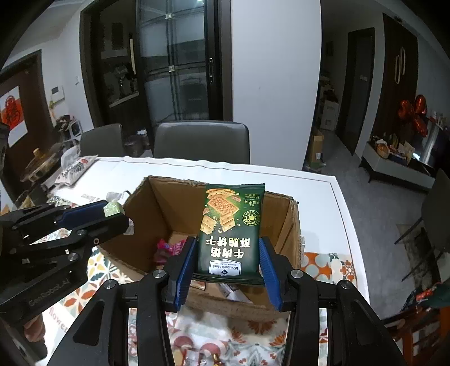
> A vertical partition drawn in the image halfway between the candy at (112, 210) and the dark green cracker packet at (231, 229) splits the picture in two. Which part holds the dark green cracker packet at (231, 229): left or right?
right
> A person faces the camera. To push the dark green cracker packet at (231, 229) toward the candy at (112, 210), which way should they slide it, their left or right?
right
